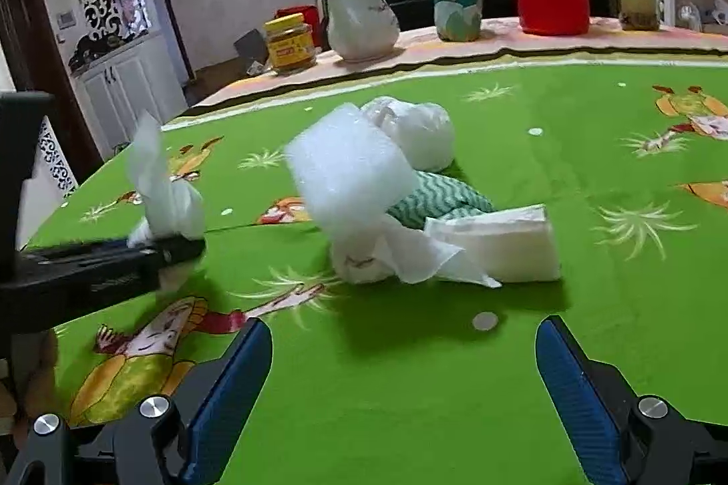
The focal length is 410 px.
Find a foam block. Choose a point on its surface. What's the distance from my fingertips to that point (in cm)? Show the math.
Where the fingertips would meet: at (408, 332), depth ≈ 12.9 cm
Foam block: at (347, 171), depth ≈ 19.3 cm
Ahead = object depth - fingertip depth = 19.3 - 12.9 = 6.4 cm
Right of the fingertips ≈ -2.8 cm
Down from the fingertips ≈ -5.9 cm
Straight-line distance = sqrt(ahead^2 + right^2 + down^2) = sqrt(6.4^2 + (-2.8)^2 + (-5.9)^2) = 9.1 cm
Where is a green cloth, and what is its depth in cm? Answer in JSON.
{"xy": [403, 451], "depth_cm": 14.7}
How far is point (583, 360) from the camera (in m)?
0.09
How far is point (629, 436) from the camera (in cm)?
6.6
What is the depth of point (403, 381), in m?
0.17
